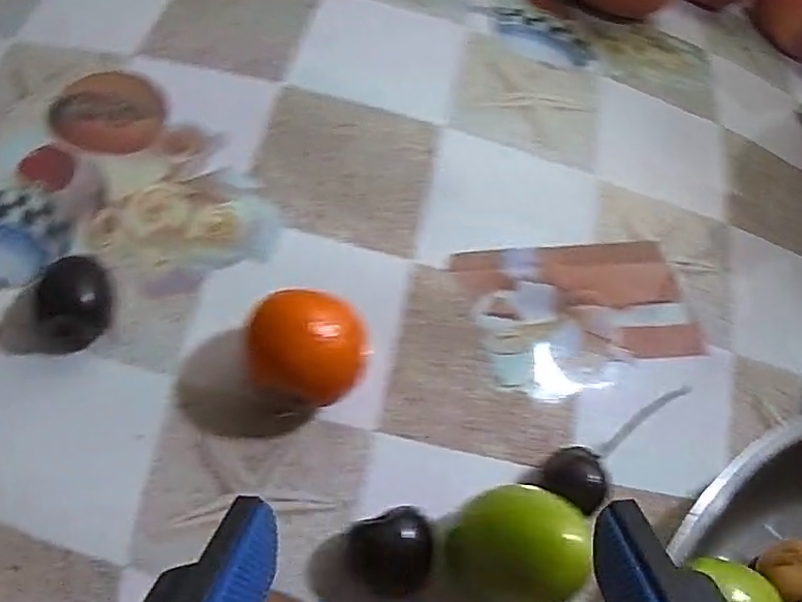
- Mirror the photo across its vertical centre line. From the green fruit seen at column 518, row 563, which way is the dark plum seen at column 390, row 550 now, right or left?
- right
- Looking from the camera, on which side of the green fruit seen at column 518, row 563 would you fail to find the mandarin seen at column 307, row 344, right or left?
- right
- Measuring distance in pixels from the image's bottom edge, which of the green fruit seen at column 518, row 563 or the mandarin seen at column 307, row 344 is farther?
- the mandarin
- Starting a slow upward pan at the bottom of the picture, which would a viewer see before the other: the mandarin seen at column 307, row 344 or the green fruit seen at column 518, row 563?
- the green fruit
